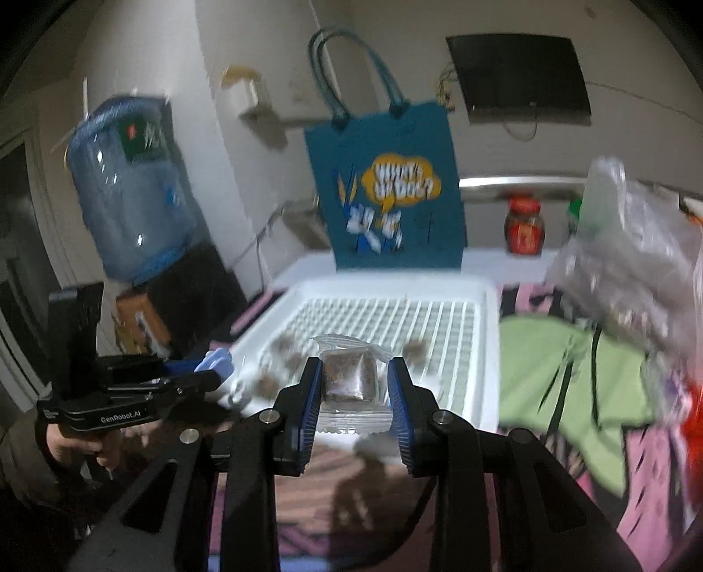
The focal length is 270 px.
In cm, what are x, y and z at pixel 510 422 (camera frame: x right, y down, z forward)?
(14.1, 11.4, 19.3)

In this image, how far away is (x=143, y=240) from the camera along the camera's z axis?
0.40 meters

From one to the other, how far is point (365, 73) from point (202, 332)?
152.7 centimetres

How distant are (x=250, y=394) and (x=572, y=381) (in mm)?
351

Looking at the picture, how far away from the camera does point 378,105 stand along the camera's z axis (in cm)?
129.6

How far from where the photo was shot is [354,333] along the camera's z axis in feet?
1.14

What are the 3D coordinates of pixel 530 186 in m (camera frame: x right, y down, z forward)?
(0.342, -0.209, 0.408)

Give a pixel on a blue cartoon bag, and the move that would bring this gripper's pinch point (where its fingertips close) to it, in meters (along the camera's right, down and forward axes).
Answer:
[387,189], offset (0.059, -0.225, 0.324)

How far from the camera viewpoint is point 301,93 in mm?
672

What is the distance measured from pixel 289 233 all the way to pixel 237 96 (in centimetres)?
38.6

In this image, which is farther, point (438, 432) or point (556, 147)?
point (556, 147)

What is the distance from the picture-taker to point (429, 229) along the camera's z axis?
45.2 cm

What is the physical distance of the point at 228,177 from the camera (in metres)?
0.51

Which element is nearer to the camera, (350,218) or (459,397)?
(459,397)

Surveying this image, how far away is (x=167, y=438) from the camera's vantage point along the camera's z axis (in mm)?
248

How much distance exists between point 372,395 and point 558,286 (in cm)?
36.3

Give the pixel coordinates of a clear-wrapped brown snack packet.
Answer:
(350, 383)

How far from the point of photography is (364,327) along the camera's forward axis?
1.160ft

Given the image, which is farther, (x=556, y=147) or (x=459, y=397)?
(x=556, y=147)
